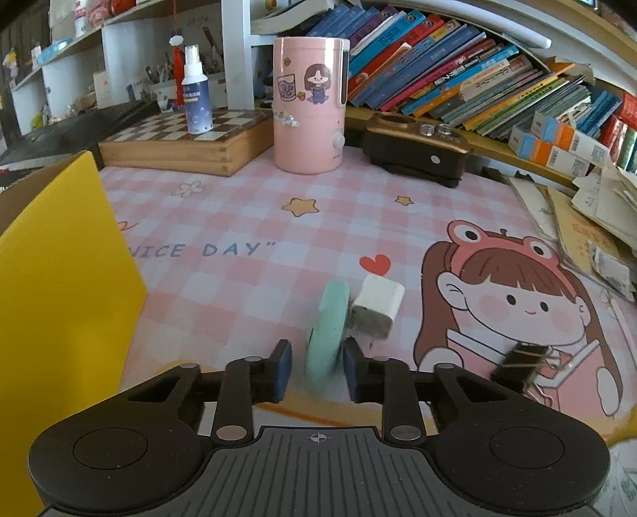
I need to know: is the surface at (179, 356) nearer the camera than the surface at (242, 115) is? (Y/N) Y.
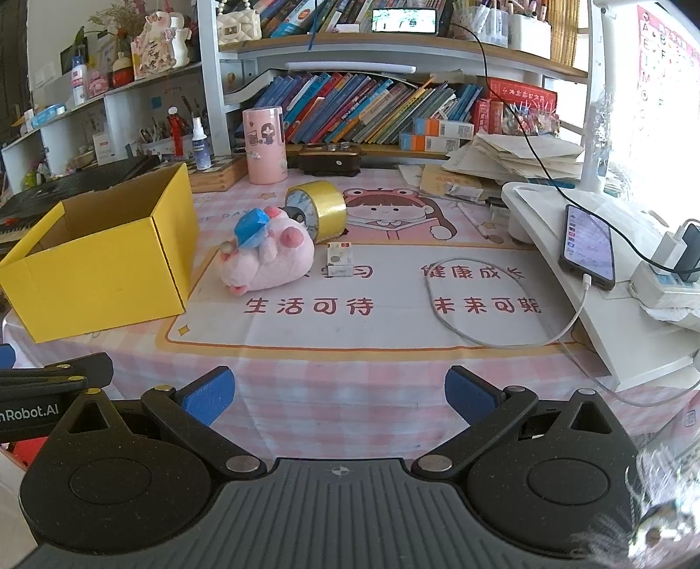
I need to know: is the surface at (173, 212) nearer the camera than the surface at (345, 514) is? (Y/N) N.
